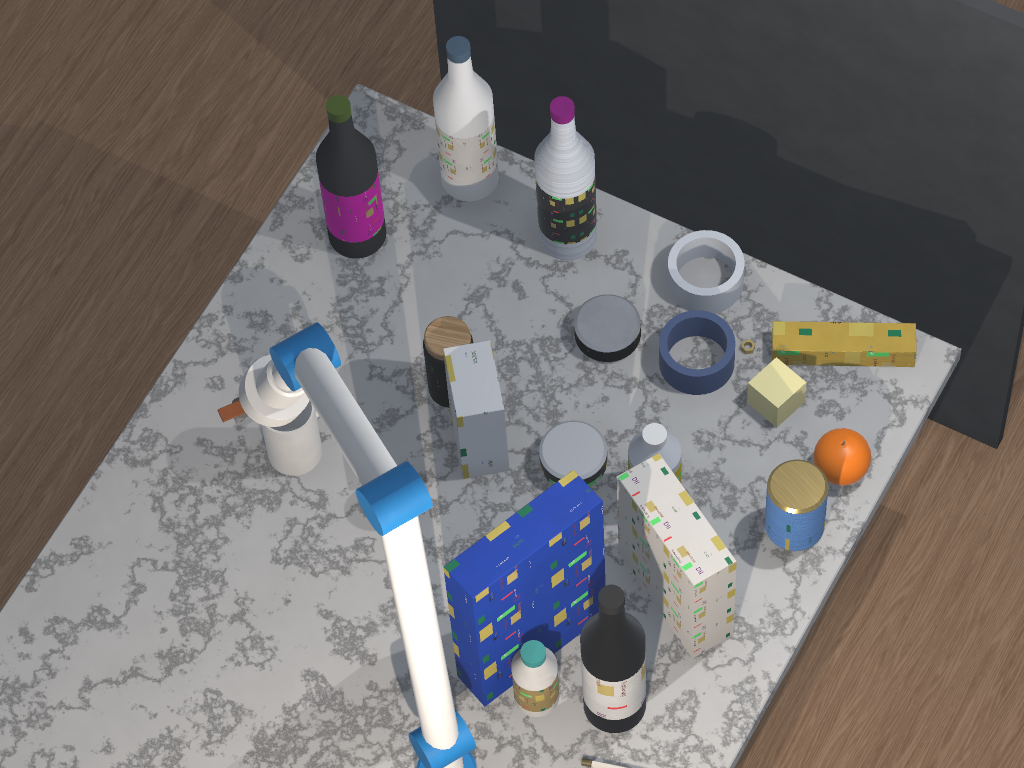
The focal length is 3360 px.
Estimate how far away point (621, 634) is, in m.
3.846
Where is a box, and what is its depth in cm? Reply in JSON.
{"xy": [476, 409], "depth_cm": 407.6}
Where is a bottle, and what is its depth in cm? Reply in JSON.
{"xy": [535, 679], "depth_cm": 396.8}
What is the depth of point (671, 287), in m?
4.312
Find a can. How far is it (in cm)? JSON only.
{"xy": [573, 452], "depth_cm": 418.5}
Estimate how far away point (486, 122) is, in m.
4.274
